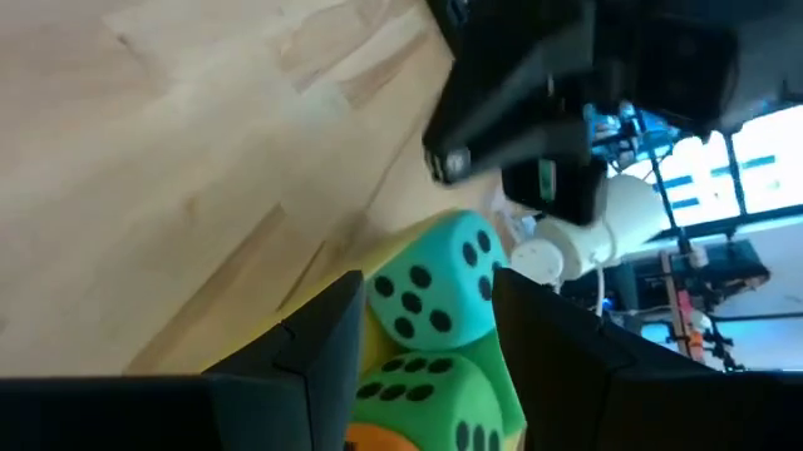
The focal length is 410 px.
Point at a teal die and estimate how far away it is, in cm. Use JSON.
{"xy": [430, 287], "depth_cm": 27.0}
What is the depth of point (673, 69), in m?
0.17
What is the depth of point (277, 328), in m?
0.07
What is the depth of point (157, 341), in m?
0.19
